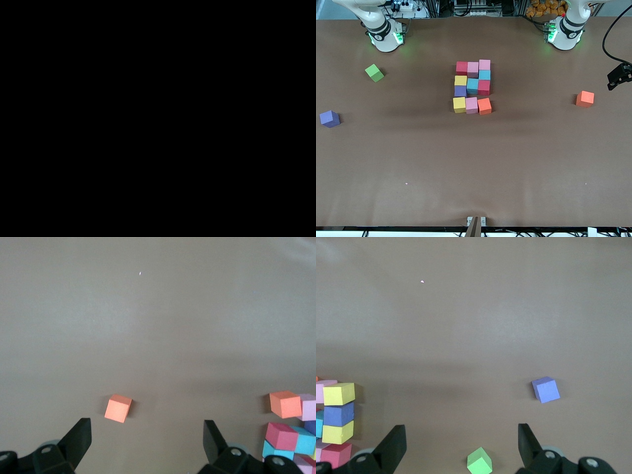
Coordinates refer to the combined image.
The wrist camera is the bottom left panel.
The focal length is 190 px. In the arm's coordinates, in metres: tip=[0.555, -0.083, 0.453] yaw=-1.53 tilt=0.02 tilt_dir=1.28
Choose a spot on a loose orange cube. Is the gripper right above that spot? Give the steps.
Loose orange cube: pixel (118, 408)
Spot straight below the gripper: (158, 365)
Offset right in the image ≈ -0.125 m
Offset up in the image ≈ -0.124 m
Image right, in the arm's axes = (cos(yaw), sin(yaw)) = (cos(-1.53), sin(-1.53)) = (0.041, -0.999)
Image up, in the arm's axes = (-sin(yaw), cos(yaw)) = (0.999, 0.041)
Move = offset right * image right + offset up * image up = -0.125 * (0.041, -0.999) + (-0.124) * (0.999, 0.041) = (-0.129, 0.120) m
Target = tip + move = (0.555, -0.083) + (-0.129, 0.120) = (0.426, 0.037) m
Distance to move = sqrt((-0.129)^2 + 0.120^2) = 0.176 m
Lined up (within 0.02 m)? 0.176 >= 0.02, so no
